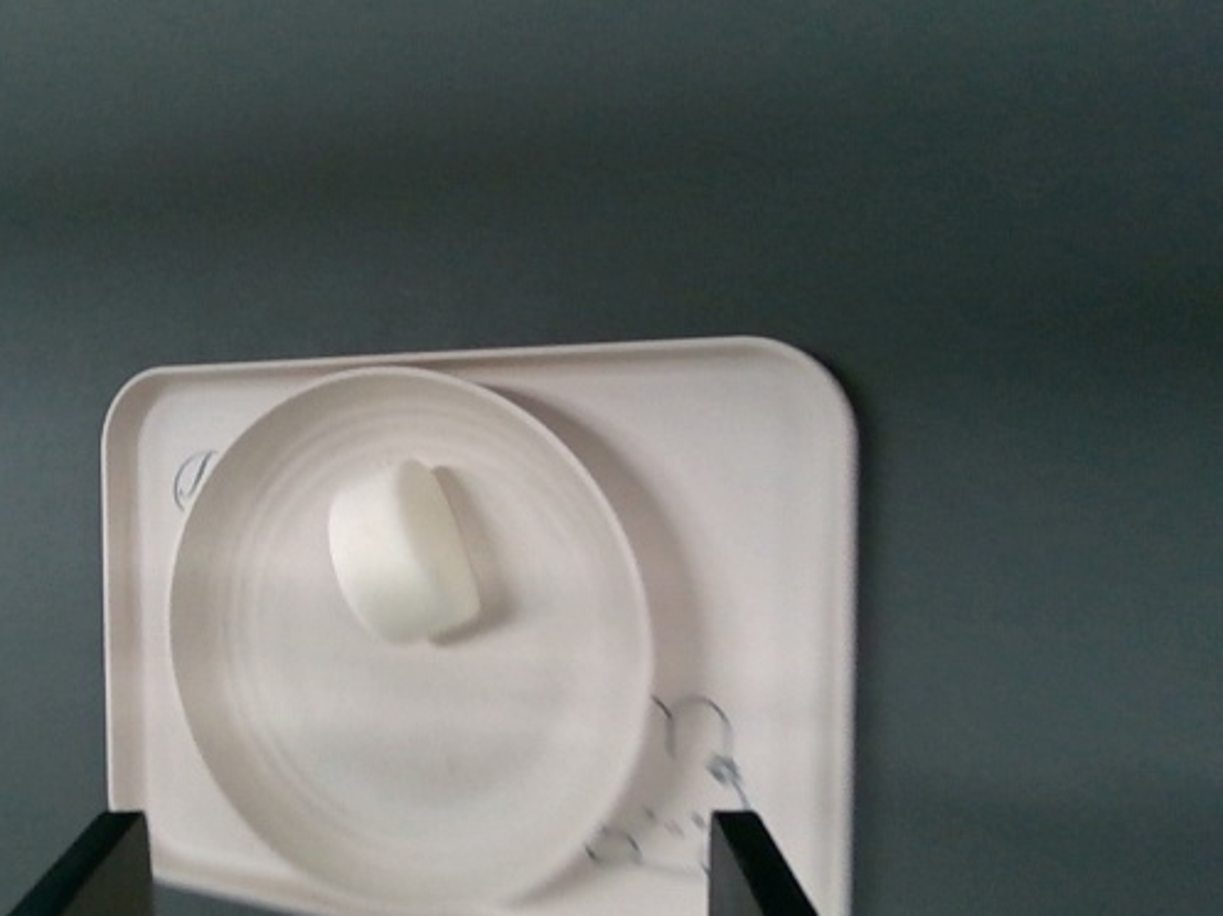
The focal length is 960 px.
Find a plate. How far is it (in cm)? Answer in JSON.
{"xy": [436, 774], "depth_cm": 36.9}
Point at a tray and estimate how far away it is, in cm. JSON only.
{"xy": [717, 444], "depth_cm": 32.3}
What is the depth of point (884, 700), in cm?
30.9
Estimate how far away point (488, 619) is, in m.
0.36
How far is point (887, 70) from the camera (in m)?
0.30
